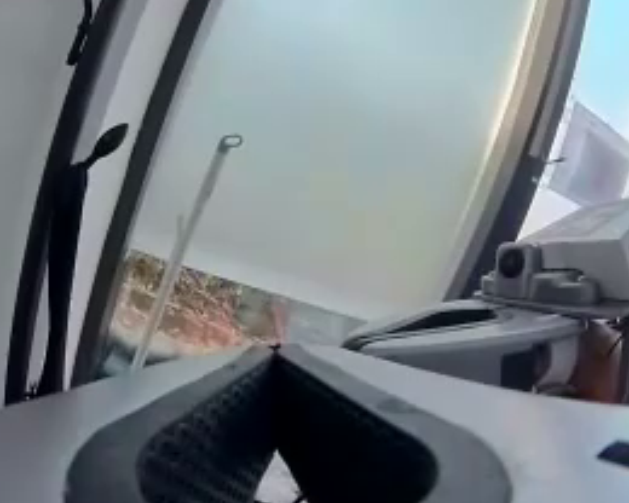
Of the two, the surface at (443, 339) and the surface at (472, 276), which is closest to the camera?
surface at (443, 339)
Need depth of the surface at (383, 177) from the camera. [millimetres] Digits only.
975
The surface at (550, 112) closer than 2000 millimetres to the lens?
Yes.
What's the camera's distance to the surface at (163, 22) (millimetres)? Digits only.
534
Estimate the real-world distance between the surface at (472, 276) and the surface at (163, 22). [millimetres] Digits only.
1010
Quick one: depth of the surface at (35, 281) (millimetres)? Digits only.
322
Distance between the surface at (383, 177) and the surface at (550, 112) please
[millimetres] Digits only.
514
